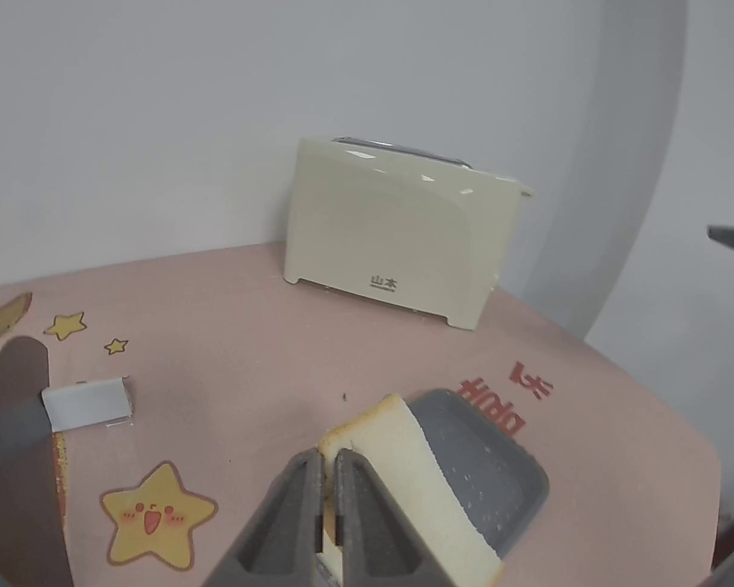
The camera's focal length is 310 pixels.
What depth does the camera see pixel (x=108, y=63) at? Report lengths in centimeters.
Roughly 19.0 cm.
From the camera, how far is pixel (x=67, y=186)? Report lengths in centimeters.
Roughly 22.8 cm.
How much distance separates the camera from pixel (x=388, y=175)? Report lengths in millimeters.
Roughly 258 mm.
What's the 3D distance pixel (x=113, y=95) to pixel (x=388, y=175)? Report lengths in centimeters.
Roughly 27.9 cm.
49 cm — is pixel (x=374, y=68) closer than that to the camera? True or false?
True.
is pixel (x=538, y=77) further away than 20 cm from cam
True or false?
True.
